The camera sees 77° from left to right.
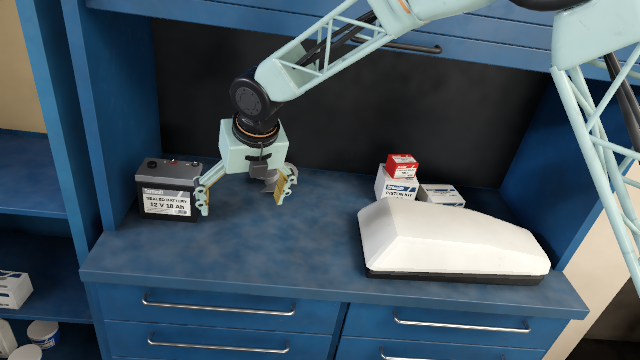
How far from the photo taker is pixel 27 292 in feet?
4.320

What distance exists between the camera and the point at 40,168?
3.935ft

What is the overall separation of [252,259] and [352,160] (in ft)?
1.808

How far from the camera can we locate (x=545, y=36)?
83.3 cm

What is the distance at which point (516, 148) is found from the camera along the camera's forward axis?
1.416 metres

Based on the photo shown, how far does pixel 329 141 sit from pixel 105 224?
2.354 ft

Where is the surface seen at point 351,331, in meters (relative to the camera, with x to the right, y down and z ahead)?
(0.086, 0.414, 1.111)

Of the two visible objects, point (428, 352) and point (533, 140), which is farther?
point (533, 140)

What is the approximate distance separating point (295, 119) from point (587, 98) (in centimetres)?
96.4

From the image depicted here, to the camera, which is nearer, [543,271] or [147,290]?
[147,290]

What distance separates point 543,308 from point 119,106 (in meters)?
1.188

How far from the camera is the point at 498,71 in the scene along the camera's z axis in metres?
1.264

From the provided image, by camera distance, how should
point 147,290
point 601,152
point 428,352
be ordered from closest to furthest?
point 601,152
point 147,290
point 428,352

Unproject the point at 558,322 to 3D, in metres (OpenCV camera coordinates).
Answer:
(0.653, 0.390, 1.113)

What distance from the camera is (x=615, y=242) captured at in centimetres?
126.5

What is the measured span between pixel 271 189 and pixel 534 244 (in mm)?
780

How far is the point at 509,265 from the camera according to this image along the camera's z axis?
1060mm

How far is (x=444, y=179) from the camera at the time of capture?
4.853ft

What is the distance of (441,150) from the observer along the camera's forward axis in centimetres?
141.3

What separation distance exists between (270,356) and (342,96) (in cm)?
81.1

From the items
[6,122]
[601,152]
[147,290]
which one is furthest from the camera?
[6,122]

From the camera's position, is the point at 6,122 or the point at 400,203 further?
the point at 6,122

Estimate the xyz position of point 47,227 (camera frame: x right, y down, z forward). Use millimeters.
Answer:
(-1041, 182, 1553)
